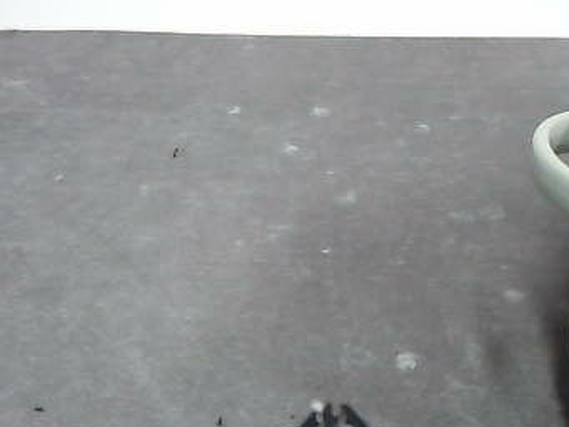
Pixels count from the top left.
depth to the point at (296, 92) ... 24.1 inches.
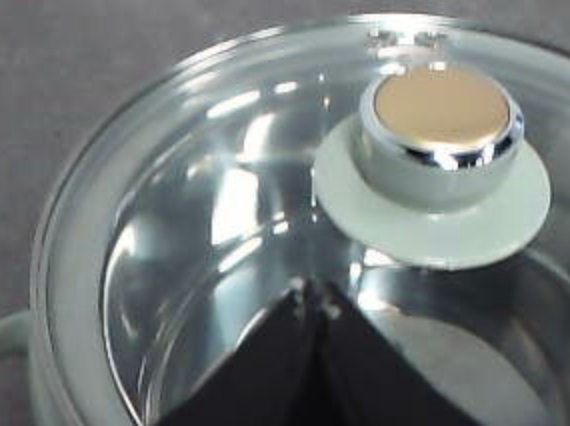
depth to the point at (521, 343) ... 14.2 inches.
